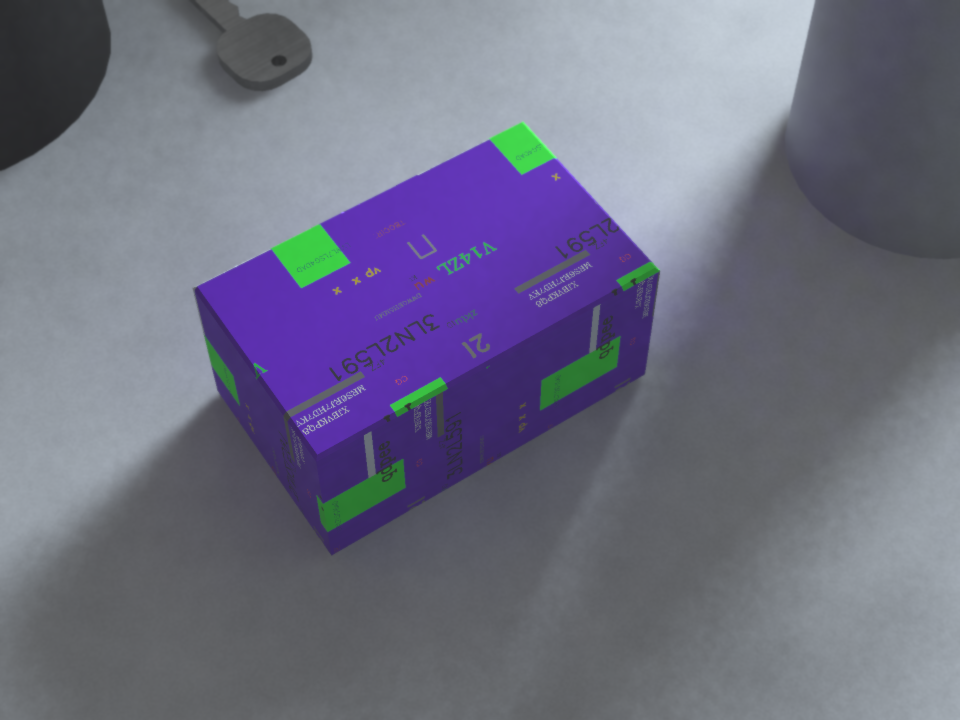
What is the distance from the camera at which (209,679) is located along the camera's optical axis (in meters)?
0.324

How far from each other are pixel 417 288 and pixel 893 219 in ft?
0.387

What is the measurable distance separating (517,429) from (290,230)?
0.081 meters

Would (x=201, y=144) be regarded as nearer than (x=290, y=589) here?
No

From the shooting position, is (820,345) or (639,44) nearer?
(820,345)

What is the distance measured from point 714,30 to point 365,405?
16.8 cm

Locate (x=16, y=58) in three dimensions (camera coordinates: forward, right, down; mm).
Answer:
(377, -107, -69)

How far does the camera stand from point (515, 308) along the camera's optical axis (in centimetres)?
32.6

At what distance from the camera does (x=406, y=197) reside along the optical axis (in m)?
0.342

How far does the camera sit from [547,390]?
34.1 centimetres

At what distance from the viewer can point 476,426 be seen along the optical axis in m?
0.334

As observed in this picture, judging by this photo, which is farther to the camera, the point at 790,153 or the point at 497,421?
the point at 790,153

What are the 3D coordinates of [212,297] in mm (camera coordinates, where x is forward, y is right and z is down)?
(328, -53, -12)

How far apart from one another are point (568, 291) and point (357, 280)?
0.139 ft

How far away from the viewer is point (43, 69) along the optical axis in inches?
15.22

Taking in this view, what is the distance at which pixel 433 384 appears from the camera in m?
0.316

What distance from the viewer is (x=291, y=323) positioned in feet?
1.063
